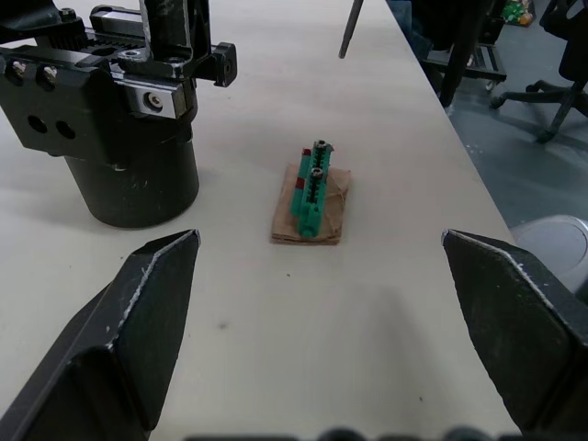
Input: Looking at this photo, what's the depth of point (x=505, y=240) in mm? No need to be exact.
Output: 147
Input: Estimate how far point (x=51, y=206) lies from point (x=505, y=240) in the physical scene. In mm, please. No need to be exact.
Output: 185
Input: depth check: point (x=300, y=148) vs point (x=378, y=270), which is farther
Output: point (x=300, y=148)
